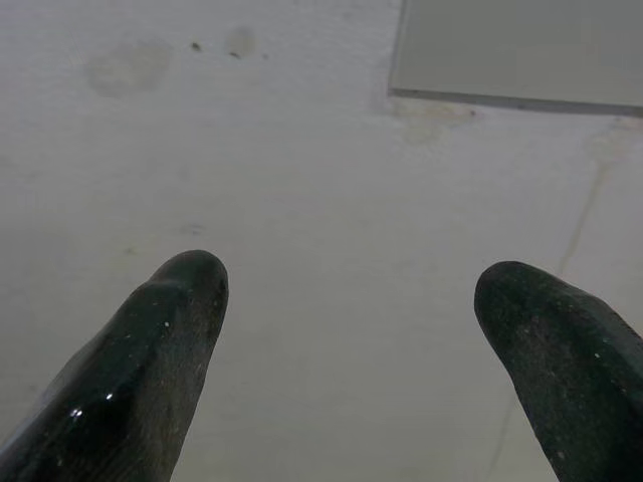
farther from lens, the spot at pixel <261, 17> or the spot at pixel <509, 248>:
The spot at pixel <509, 248>.
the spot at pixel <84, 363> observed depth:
6.0 centimeters.
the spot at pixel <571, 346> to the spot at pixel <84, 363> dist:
7.8 centimeters.
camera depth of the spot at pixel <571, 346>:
6.9 centimeters.
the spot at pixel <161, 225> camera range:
44.2 centimeters.
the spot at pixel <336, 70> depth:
39.5 centimeters.
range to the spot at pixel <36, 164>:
39.7 centimeters.
